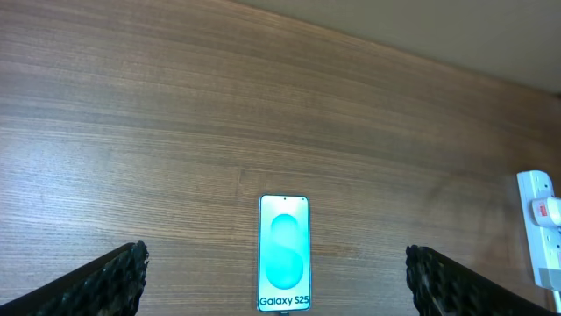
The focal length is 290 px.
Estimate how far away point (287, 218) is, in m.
0.386
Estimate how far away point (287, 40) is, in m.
0.477
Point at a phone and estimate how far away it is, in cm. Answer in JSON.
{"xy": [283, 254], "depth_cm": 37.2}
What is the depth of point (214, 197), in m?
0.372
